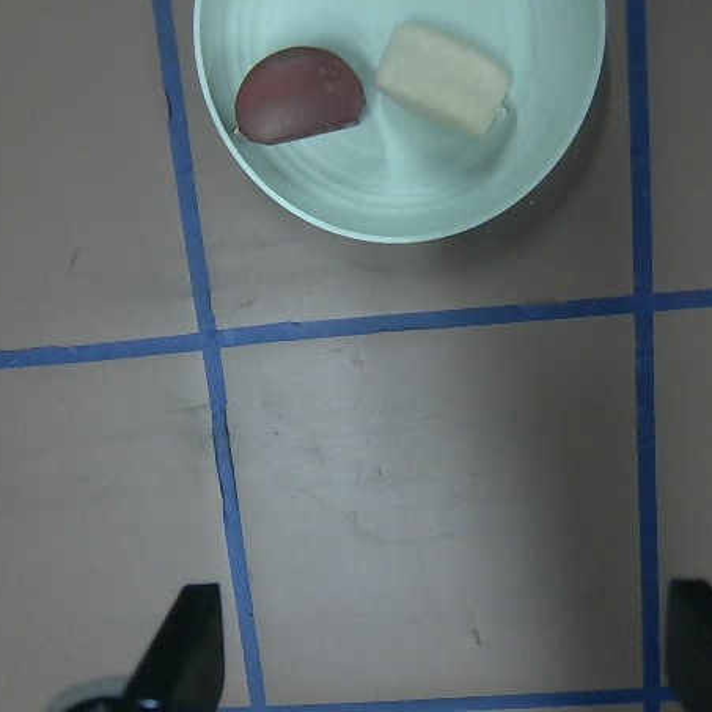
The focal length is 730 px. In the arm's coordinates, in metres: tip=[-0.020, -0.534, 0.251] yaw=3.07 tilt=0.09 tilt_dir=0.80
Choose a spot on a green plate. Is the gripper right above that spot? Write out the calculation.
Green plate: pixel (395, 178)
Going straight down, the gripper lands at: (432, 360)
Gap right in the picture: about -0.020 m
Gap up in the picture: about 0.100 m
Picture right, in the arm's axes = (cos(yaw), sin(yaw)) = (cos(3.07), sin(3.07)) = (-0.997, 0.072)
Picture up, in the arm's axes = (-sin(yaw), cos(yaw)) = (-0.072, -0.997)
Move = gap right * picture right + gap up * picture up = -0.020 * (-0.997, 0.072) + 0.100 * (-0.072, -0.997) = (0.013, -0.101) m
Target = tip + move = (-0.020, -0.534) + (0.013, -0.101) = (-0.007, -0.635) m
Length of the move = sqrt(0.013^2 + (-0.101)^2) = 0.102 m
Lined up (within 0.02 m)? 0.102 >= 0.02, so no
